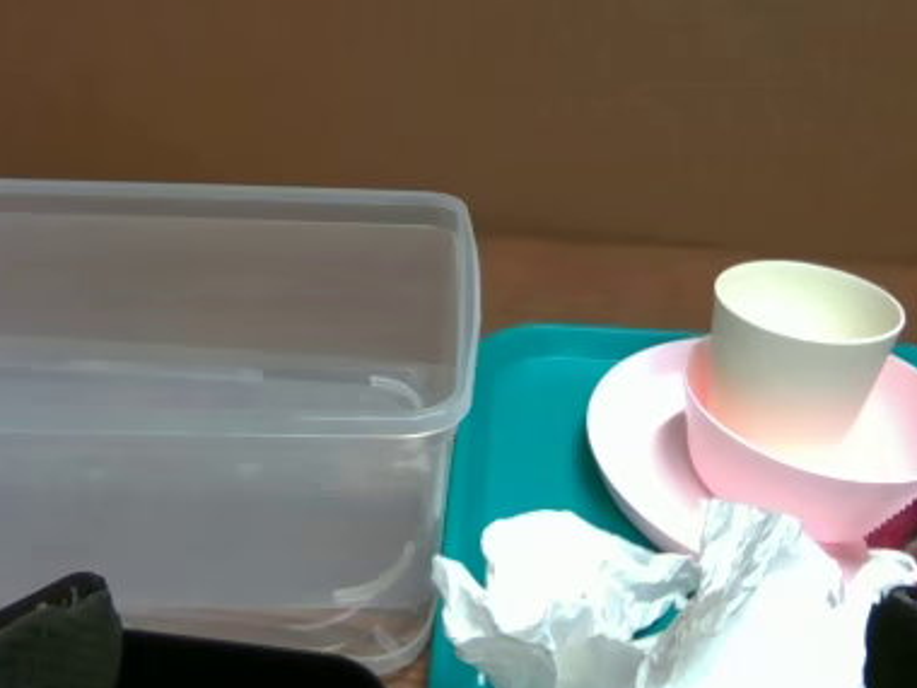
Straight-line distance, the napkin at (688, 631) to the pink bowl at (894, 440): 200 mm.
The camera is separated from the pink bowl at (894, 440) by 352 mm.
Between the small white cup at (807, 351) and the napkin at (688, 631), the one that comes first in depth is the napkin.
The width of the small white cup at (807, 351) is 66 mm.
